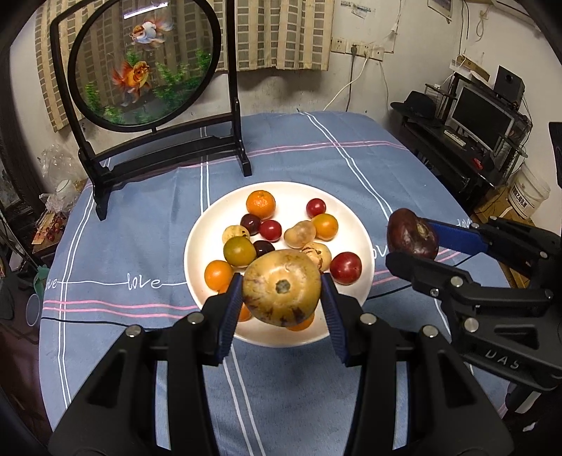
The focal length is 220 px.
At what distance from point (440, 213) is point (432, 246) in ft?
1.095

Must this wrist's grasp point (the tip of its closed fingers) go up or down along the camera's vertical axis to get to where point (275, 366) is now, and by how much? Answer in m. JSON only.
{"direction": "down", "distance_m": 0.132}

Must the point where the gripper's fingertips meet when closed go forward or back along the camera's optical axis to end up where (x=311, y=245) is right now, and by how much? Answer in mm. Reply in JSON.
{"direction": "forward", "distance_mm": 147}

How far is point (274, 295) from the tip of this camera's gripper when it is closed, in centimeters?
2.6

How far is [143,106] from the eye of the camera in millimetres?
299

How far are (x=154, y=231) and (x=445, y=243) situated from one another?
387mm

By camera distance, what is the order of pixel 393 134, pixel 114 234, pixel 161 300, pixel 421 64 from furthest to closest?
pixel 393 134 > pixel 421 64 > pixel 114 234 > pixel 161 300

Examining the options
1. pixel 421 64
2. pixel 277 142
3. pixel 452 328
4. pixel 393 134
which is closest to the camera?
pixel 452 328

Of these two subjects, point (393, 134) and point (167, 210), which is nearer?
point (167, 210)

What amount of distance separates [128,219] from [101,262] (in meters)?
0.101

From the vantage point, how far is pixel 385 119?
3.853ft

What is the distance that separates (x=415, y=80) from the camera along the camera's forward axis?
95.5 cm

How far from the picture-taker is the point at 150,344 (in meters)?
0.062

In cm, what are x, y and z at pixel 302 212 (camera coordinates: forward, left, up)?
(34.4, -3.5, 1.6)

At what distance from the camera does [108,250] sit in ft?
0.950

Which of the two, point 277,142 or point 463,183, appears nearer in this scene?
point 277,142

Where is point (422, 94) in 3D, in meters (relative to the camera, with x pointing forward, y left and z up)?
(0.855, -0.794, 0.714)

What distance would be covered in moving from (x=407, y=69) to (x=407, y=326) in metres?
1.408

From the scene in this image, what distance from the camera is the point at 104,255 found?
0.283 meters

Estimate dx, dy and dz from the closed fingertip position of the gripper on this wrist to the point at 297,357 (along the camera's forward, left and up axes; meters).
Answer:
(0.086, -0.020, -0.124)

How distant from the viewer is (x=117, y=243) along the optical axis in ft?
0.988

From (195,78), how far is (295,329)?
427 millimetres

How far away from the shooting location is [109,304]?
229 mm

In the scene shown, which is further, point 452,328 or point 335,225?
point 335,225

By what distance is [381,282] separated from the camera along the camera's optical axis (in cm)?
27.6

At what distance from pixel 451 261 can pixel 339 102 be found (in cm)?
103.1

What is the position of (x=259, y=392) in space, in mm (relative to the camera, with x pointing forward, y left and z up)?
(188, 24, -193)
